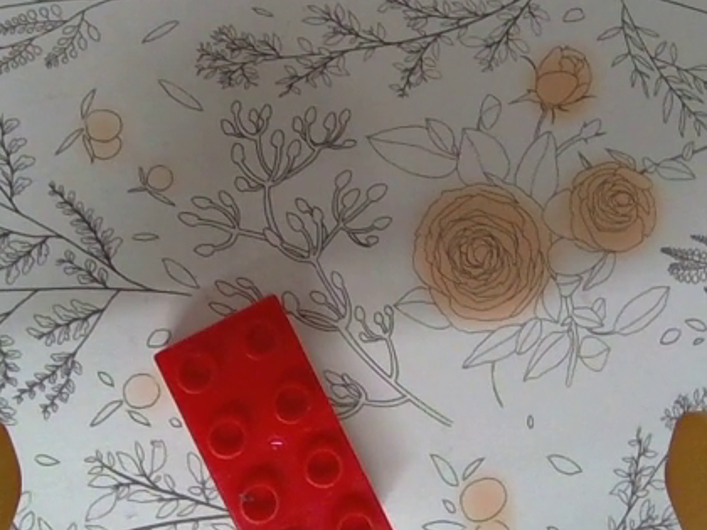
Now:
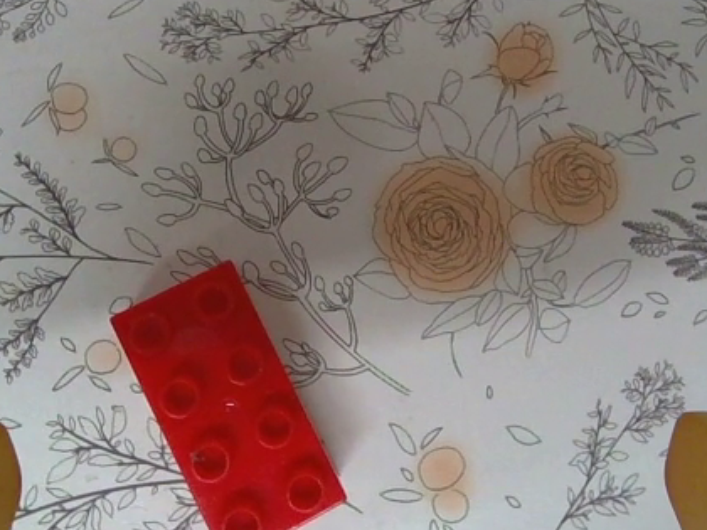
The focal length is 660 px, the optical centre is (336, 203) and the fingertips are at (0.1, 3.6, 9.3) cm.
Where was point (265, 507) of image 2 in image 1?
out of view
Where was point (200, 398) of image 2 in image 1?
[247, 437]
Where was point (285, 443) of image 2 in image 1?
[334, 482]
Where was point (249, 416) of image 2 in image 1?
[298, 455]
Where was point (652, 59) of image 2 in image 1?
[689, 83]
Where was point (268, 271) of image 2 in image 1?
[308, 302]
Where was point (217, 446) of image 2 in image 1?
[266, 486]
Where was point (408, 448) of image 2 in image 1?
[449, 479]
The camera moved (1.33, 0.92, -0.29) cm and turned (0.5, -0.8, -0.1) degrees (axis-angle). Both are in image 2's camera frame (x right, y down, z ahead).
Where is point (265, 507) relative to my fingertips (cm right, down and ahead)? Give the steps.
In image 1: out of view, so can't triangulate
Depth ≈ 15.0 cm
Right of the camera = (x − centre x) × depth / focal length = (265 − 336) × 15.0 / 660 = -1.6 cm
Down from the camera = (y − centre y) × depth / focal length = (507 − 203) × 15.0 / 660 = 6.9 cm
Offset = (right, down, depth) − fingertips = (-1.6, 6.9, 15.0) − (0.1, 3.6, 9.3) = (-1.7, 3.3, 5.7) cm
Would the fingertips close on that exact spot? no
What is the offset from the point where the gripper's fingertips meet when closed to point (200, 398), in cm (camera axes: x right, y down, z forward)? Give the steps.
In image 1: (247, 437)
Lens distortion: small
With the camera's turn undone = (247, 437) rotated by (-0.5, 0.8, 0.1) degrees = (256, 443)
Shift in x = 256 − 200 = 56 px
Pixels from centre = 256 − 336 = -80 px
Depth = (focal length × move right − pixels from centre × move ahead) / shift = (660 × 1.33 − (-80) × (-0.29)) / 56 = (877.8 − 23.2) / 56 = 854.6 / 56 = 15.3 cm
Right of the camera = (x − centre x) × depth / focal length = (200 − 336) × 15.3 / 660 = -3.2 cm
Down from the camera = (y − centre y) × depth / focal length = (398 − 203) × 15.3 / 660 = 4.5 cm
Offset = (right, down, depth) − fingertips = (-3.2, 4.5, 15.3) − (0.1, 3.6, 9.3) = (-3.3, 0.9, 6.0) cm
Would the fingertips close on that exact spot? no
